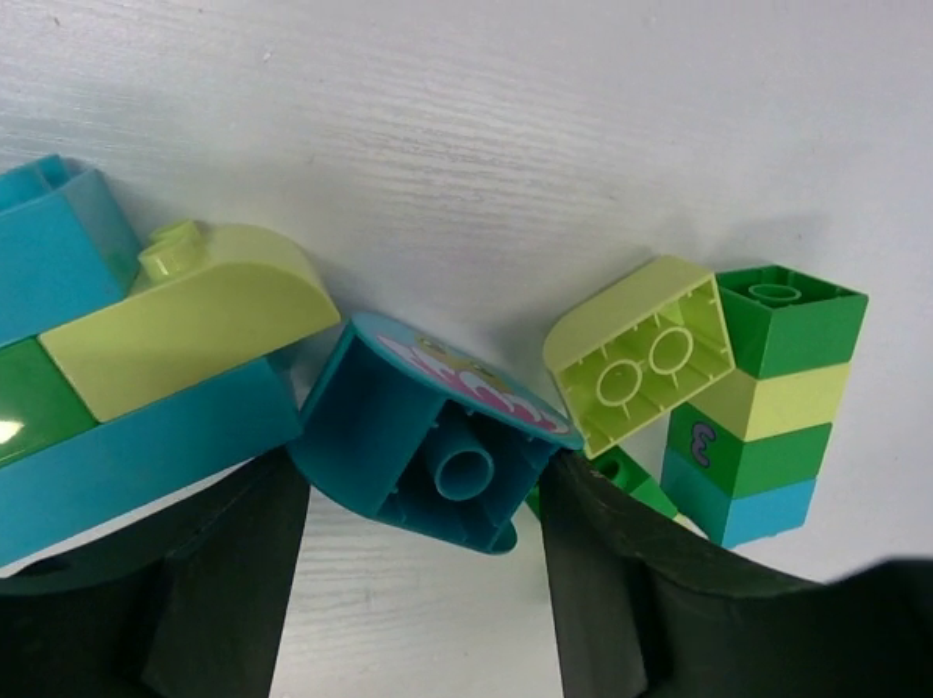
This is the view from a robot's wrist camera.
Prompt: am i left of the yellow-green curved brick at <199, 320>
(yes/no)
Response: no

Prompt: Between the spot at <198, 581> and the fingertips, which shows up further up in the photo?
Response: the fingertips

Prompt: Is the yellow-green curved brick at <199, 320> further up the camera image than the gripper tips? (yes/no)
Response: yes

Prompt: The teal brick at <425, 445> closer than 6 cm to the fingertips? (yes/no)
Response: yes

